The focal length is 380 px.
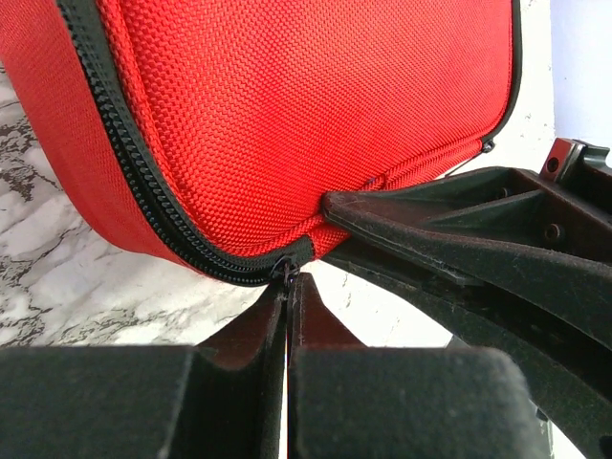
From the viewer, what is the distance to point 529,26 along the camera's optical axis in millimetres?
531

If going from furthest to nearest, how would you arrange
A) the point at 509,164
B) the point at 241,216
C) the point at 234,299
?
the point at 509,164
the point at 234,299
the point at 241,216

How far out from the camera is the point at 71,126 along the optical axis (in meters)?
0.106

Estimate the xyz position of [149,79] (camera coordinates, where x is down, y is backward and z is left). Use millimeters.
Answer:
(-37, -89, 38)

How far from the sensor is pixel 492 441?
1.17 inches

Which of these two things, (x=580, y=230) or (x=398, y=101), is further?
(x=398, y=101)

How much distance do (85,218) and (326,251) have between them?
102 millimetres

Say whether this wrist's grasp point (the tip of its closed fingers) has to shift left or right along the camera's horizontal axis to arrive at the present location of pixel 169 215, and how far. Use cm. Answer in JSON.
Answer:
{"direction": "left", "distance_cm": 2.9}

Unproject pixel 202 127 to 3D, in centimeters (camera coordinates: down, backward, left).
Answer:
(-2.8, -9.9, 2.8)

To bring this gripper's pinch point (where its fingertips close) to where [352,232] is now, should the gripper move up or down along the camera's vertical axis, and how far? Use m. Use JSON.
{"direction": "up", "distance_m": 0.019}

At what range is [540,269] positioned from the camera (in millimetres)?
104

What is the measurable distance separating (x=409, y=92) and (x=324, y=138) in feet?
0.177

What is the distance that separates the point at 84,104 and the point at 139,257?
97 millimetres

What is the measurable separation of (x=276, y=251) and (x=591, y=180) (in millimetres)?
121

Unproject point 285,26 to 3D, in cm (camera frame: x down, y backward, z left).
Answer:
(-6.3, -11.3, 0.7)

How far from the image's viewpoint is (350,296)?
300mm

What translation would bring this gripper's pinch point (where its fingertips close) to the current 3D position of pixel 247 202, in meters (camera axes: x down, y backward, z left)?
(-0.028, 0.037, 0.011)

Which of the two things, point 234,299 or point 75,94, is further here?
point 234,299

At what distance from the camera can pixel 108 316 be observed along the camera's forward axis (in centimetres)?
17.1

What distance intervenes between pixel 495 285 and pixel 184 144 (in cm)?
9.9

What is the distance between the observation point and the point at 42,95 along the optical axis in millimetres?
110

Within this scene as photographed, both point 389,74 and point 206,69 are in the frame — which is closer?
point 206,69

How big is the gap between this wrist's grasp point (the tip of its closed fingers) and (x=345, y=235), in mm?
28

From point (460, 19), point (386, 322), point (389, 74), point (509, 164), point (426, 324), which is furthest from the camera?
point (509, 164)

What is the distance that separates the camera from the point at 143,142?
0.090 metres

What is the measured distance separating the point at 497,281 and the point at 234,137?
0.293 ft

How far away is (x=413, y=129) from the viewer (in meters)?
0.170
